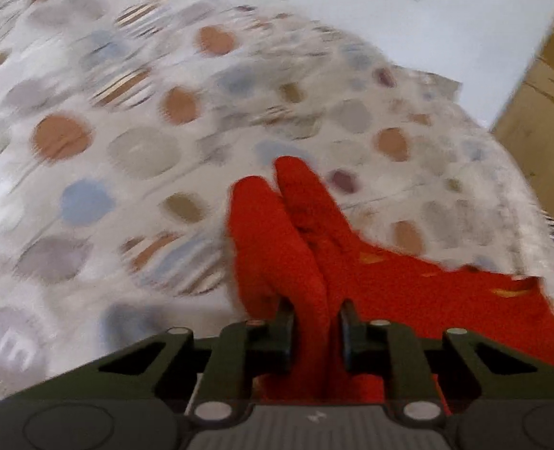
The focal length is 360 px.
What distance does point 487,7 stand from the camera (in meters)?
1.028

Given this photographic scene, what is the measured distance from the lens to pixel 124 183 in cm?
29.3

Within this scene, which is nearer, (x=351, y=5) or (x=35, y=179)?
(x=35, y=179)

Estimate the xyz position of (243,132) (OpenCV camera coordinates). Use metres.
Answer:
(-0.041, -0.107, 0.405)

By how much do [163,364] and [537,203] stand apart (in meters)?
0.789

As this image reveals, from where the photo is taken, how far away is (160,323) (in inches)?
8.52

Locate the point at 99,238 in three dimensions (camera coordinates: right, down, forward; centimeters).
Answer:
(-13.4, 1.0, 24.4)

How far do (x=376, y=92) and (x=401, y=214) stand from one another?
0.770 feet

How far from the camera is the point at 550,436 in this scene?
0.128ft

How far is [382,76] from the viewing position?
1.818ft

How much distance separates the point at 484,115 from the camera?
132.4 cm

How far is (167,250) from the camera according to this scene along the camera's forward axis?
10.24 inches

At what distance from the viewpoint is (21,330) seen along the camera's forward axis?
0.178 meters

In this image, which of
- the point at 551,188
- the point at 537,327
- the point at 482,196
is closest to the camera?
the point at 537,327

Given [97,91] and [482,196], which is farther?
[482,196]

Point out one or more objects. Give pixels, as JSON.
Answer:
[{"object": "red garment", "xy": [295, 235]}]

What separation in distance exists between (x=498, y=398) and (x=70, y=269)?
249mm

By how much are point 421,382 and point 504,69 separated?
1.596 meters
